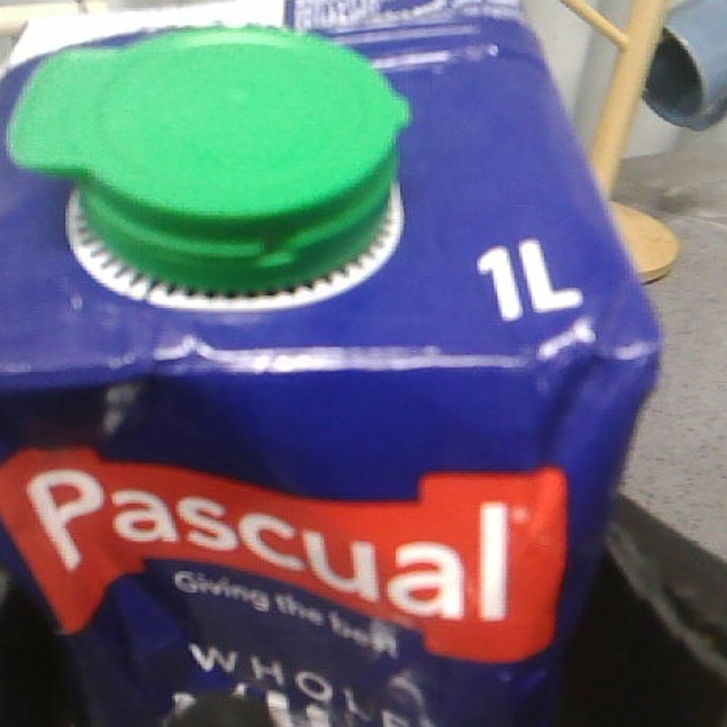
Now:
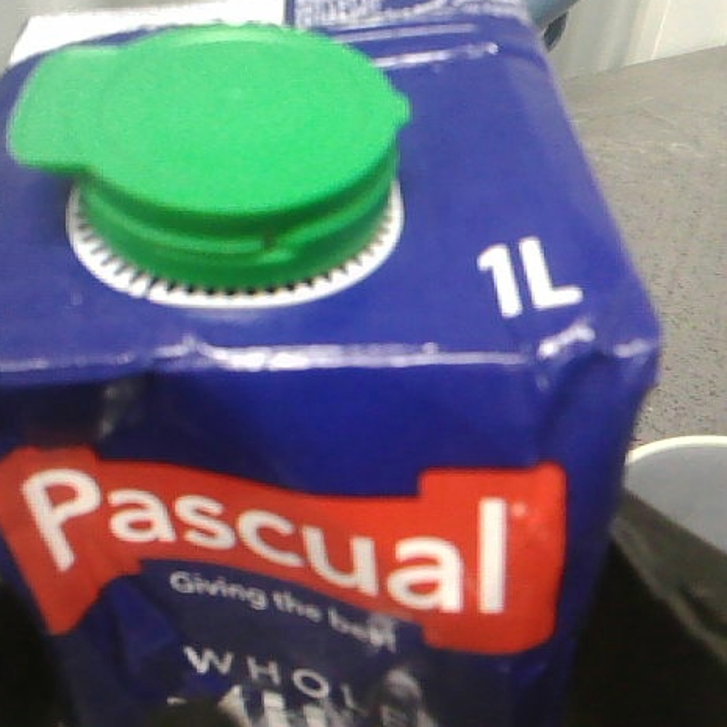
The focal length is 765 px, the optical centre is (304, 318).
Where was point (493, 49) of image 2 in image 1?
moved
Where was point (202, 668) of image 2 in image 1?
moved
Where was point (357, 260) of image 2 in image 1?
moved
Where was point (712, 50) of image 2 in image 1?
out of view
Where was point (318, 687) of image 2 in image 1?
moved
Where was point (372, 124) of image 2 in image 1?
moved
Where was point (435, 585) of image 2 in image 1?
moved
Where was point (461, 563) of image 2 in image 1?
moved
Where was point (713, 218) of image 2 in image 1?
out of view
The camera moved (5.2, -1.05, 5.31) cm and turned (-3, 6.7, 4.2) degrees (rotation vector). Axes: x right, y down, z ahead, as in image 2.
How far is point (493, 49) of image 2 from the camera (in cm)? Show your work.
Same point in image 1: it moved, so can't triangulate
Depth ≈ 8.1 cm
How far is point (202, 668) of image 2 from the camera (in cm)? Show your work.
Same point in image 1: it moved, so can't triangulate
Depth ≈ 8.1 cm
